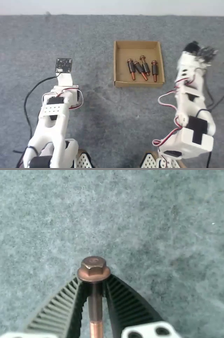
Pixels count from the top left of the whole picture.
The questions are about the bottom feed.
- dist pixel column 167, row 176 to the copper-coloured bolt located at column 95, row 303: 13.3 cm
- pixel column 167, row 176 range from camera: 16.9 cm
- closer to viewer the copper-coloured bolt located at column 95, row 303 vs pixel column 31, row 299: the copper-coloured bolt located at column 95, row 303
